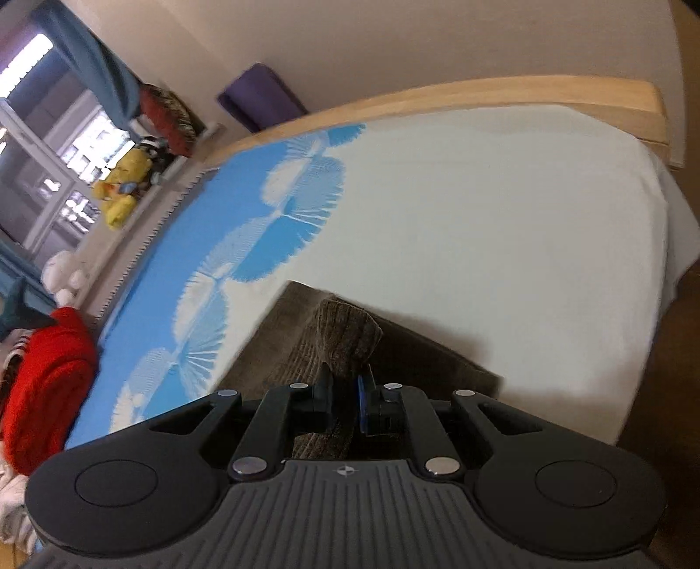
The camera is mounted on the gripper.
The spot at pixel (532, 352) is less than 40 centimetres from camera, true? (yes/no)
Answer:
yes
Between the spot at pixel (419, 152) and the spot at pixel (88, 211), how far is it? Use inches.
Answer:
Straight line: 87.1 inches.
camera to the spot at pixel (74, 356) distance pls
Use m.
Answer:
Its depth is about 0.713 metres.
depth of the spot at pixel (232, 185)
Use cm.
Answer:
About 79.7 centimetres.
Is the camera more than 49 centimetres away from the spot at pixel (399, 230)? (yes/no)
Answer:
no
